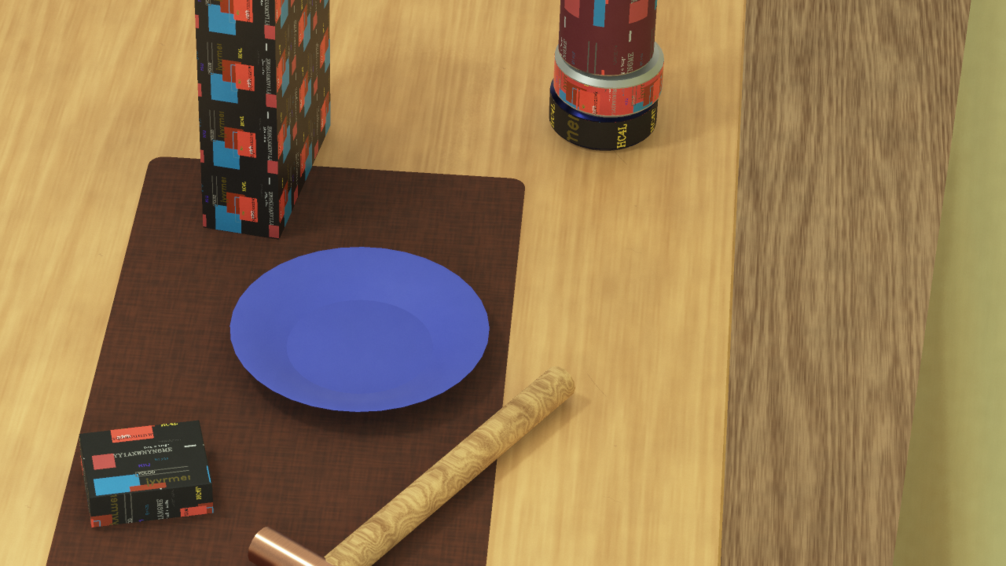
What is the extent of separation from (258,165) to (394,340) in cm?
17.3

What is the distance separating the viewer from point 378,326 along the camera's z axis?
2378 mm

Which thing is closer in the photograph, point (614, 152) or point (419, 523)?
point (419, 523)

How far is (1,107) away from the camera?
2584mm

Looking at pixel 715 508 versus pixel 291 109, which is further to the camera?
pixel 291 109

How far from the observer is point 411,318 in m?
2.386

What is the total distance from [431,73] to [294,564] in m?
0.603

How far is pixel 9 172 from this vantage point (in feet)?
8.262

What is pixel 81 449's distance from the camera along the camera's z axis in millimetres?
2234

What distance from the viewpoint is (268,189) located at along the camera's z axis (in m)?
2.433

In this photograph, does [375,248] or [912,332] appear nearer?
[375,248]

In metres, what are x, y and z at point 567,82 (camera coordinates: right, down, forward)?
(0.049, -0.154, 2.529)

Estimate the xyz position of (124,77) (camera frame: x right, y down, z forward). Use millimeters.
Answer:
(-302, -164, 2621)

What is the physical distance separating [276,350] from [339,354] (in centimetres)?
4.6

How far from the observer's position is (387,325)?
2.379 metres

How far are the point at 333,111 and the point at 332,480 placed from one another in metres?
0.435

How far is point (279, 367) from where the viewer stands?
2.331 meters
